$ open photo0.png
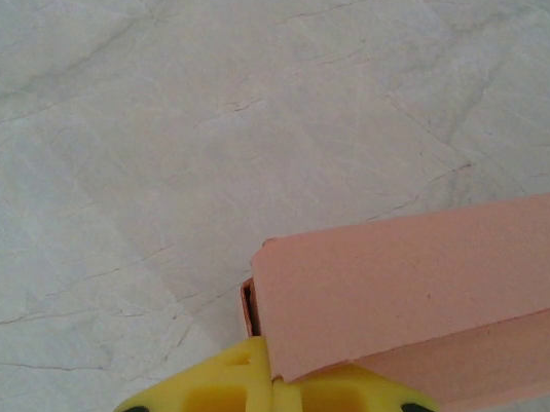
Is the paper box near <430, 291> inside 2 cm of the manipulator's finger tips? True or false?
False.
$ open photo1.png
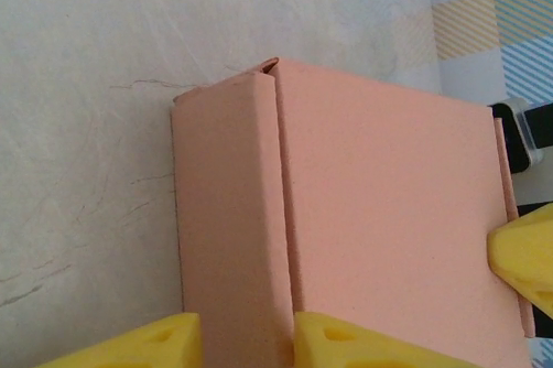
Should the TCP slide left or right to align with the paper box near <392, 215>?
Right.
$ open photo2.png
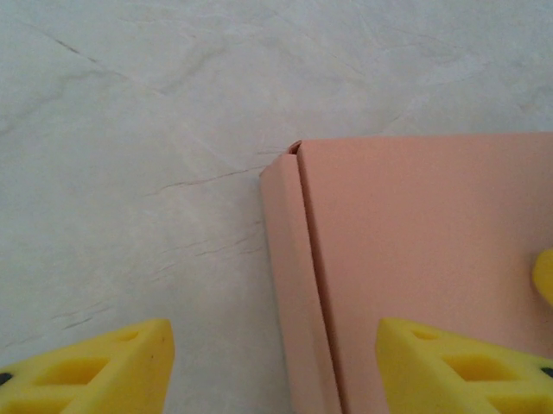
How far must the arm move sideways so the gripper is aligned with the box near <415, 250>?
Right by 5.4 cm.
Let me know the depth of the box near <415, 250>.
12.8 cm.
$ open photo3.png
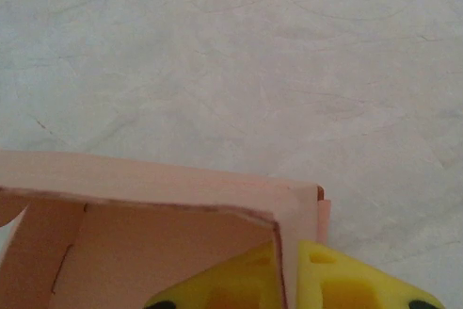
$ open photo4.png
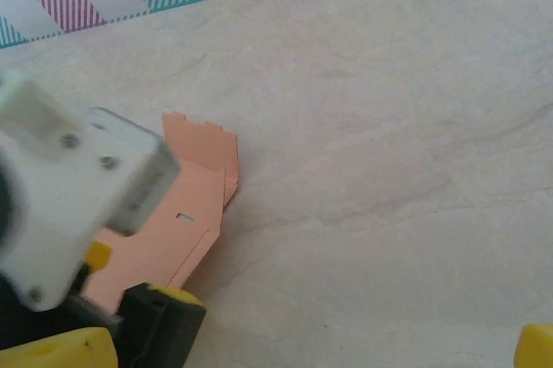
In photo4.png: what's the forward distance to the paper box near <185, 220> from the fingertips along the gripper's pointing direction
21.4 cm.
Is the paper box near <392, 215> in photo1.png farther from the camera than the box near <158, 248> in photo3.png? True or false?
False.
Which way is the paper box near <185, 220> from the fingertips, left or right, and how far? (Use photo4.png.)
Left by 10.2 cm.
